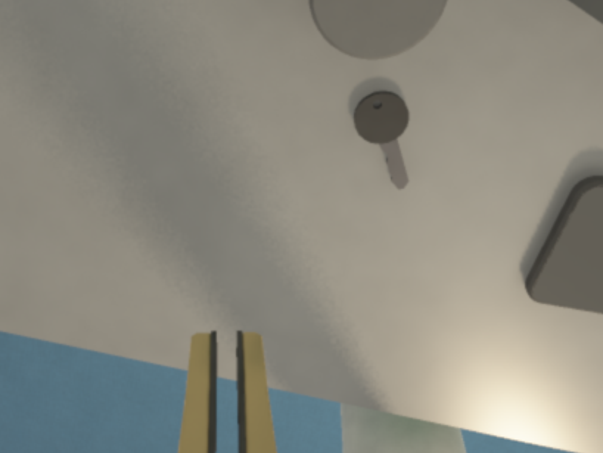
[request] depth of the key near [385, 129]
(A) 1474mm
(B) 291mm
(C) 858mm
(D) 500mm
[reply] B
[request] Give me the range from the camera to pixel [99, 55].
(A) 447mm
(B) 104mm
(C) 275mm
(D) 169mm
[reply] C
[request] Is pixel [30, 46] less than 200mm out from the lens?
(A) No
(B) Yes
[reply] A
[request] Taking pixel [363, 192] as the closer one, how much farther is pixel [148, 325]?
(A) 48mm
(B) 31mm
[reply] A
[request] What's the camera's distance to pixel [98, 25]?
(A) 268mm
(B) 452mm
[reply] A
[request] Find the distance between pixel [87, 452] and the camera.
(A) 1635mm
(B) 2674mm
(C) 7151mm
(D) 4373mm
[reply] A
[request] What's the as-the-crow-flies distance from pixel [30, 46] to pixel [148, 325]?
(A) 97mm
(B) 168mm
[reply] B
[request] Estimate the camera's range to pixel [21, 233].
(A) 524mm
(B) 327mm
(C) 204mm
[reply] B
